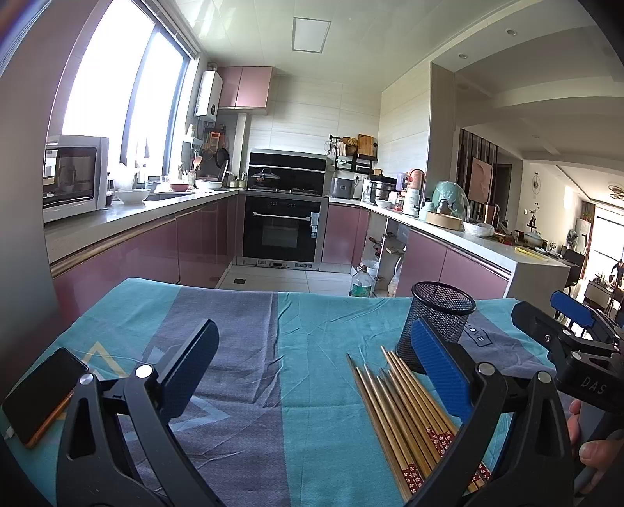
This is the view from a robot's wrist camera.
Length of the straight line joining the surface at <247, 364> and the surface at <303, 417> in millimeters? Approx. 96 millimeters
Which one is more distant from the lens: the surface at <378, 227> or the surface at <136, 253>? The surface at <378, 227>
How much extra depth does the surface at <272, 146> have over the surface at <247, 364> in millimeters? Approx. 2500 millimeters
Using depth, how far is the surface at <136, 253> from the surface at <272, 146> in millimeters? Approx. 2487 millimeters
